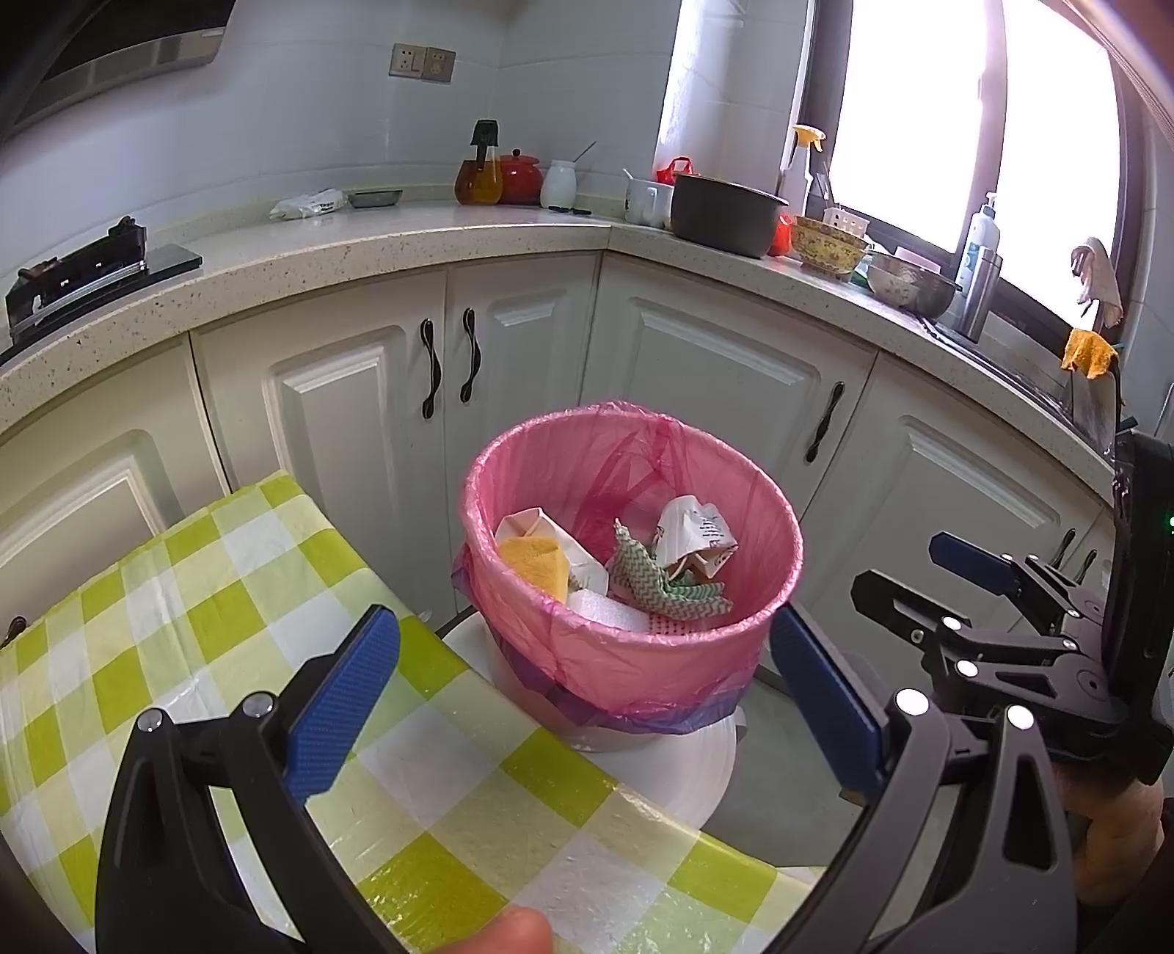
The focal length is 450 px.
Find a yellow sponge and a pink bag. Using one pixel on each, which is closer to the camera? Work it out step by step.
Yellow sponge: at (536, 558), depth ≈ 32.2 cm
Pink bag: at (596, 465), depth ≈ 41.5 cm
Comparison: 32.2 < 41.5
Closer to the camera: yellow sponge
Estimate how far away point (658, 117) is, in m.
0.672
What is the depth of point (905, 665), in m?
0.613
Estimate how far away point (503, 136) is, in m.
0.882
